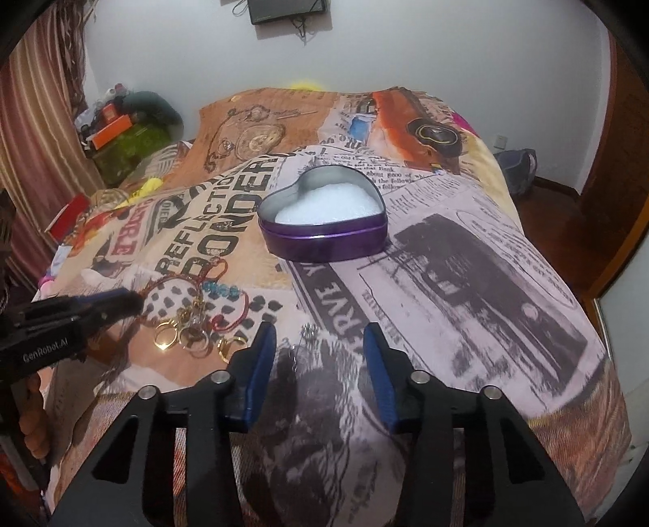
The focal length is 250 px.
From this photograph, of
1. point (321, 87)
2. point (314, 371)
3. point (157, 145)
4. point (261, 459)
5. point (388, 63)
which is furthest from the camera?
point (157, 145)

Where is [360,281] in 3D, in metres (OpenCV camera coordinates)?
(0.029, 0.008, 0.162)

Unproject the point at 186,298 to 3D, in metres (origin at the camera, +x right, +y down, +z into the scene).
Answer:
(-0.098, 0.024, 0.173)

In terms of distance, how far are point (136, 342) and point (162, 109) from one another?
5.490ft

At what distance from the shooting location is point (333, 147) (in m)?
0.391

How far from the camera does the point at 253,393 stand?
0.237 ft

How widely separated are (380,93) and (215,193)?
63.1cm

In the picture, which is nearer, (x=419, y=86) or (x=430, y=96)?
(x=430, y=96)

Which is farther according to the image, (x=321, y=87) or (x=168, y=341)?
(x=321, y=87)

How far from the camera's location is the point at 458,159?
0.453 m

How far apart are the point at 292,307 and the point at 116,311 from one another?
12.8cm

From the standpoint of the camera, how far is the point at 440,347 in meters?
0.116

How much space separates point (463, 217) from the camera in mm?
188

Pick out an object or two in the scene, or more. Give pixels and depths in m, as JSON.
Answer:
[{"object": "open purple heart-shaped tin", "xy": [325, 235], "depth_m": 0.168}, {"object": "small silvery earring", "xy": [306, 333], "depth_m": 0.141}]

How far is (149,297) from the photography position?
0.567 ft

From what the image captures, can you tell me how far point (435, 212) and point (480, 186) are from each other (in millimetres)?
313

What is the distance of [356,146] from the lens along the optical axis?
39.3cm

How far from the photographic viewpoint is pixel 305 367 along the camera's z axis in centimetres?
12.6
